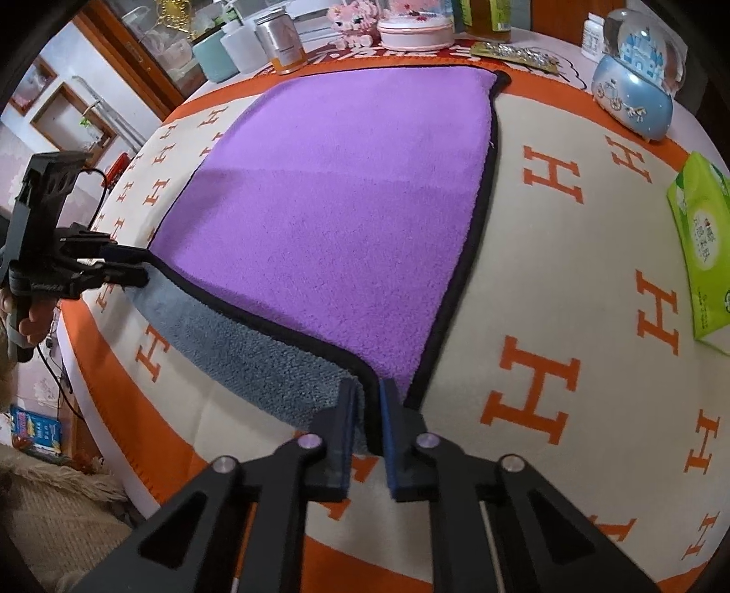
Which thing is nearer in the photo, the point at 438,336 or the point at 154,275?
the point at 438,336

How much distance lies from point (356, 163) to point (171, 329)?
177mm

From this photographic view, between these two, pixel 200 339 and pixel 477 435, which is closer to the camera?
pixel 477 435

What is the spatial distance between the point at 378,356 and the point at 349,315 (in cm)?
2.7

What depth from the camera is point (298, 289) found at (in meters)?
0.157

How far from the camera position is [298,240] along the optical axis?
168 mm

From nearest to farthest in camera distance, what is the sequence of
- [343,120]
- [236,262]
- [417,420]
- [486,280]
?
1. [417,420]
2. [486,280]
3. [236,262]
4. [343,120]

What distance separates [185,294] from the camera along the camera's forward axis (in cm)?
16.8

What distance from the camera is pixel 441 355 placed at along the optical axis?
13.2 centimetres

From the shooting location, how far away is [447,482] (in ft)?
0.192

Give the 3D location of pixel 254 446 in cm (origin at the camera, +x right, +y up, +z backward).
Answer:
(-6.5, -7.7, -14.0)

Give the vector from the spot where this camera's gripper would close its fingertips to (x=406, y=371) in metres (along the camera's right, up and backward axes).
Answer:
(0.018, 0.009, -0.001)

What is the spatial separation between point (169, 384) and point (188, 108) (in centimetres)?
56.4

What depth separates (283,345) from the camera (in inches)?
5.42

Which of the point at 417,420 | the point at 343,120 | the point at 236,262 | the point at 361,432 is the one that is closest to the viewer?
the point at 417,420

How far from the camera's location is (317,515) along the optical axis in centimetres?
12.1

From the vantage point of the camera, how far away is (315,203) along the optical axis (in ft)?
0.573

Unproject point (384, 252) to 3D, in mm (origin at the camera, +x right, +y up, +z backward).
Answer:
(10, 34, -151)

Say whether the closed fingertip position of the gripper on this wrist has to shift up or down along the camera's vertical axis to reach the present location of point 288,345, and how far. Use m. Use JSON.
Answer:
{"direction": "up", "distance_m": 0.021}

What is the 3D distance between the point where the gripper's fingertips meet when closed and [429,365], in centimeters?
3.1

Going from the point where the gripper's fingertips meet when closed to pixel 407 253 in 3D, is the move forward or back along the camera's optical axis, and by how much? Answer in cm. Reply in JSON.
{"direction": "forward", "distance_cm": 1.9}

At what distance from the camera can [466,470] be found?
62 millimetres

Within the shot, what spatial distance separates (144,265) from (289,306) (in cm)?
16.9

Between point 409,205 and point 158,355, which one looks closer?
point 409,205

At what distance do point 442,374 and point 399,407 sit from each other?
0.134ft

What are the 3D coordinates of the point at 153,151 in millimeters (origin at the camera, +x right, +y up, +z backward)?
(-403, 308, -343)

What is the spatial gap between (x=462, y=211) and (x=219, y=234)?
176mm
